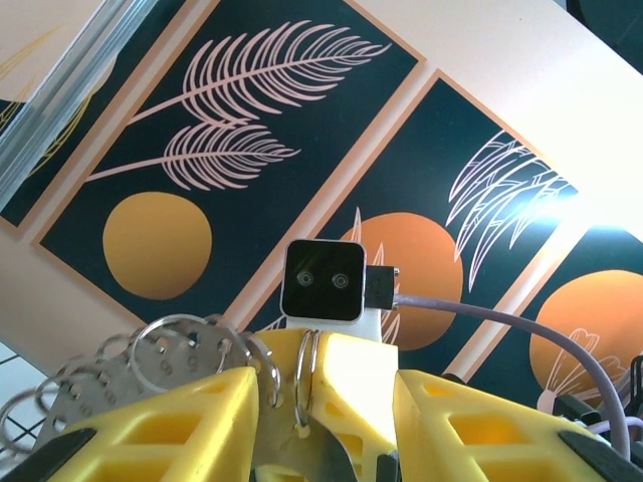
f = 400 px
[request] How far is the spot at pixel 51,289 from me, looking through this camera? Give it in cm. Tell me briefly.
[reply] About 64.2 cm.
[request] How far is the spot at pixel 275,141 from me, looking through this camera? Give it in cm. Tell me briefly.
[reply] About 63.8 cm.
[request] How far is the spot at pixel 373,325 from me, looking through this camera? Give it in cm. Tell me briefly.
[reply] About 20.4 cm.
[request] How far is the spot at pixel 265,456 from me, looking through this camera? Give it in cm. Tell me briefly.
[reply] About 11.8 cm.
[request] How far is the spot at pixel 402,282 from me, looking through this camera? Give it in cm. Tell me briefly.
[reply] About 65.4 cm.
[request] How far is the spot at pixel 392,31 from me, looking through this camera? Give it in cm. Tell me briefly.
[reply] About 62.9 cm.
[request] Please compute the straight-line distance between the spot at pixel 275,141 and the spot at pixel 373,325. Give it in cm. Answer in a sentence.
[reply] It's about 49.1 cm.
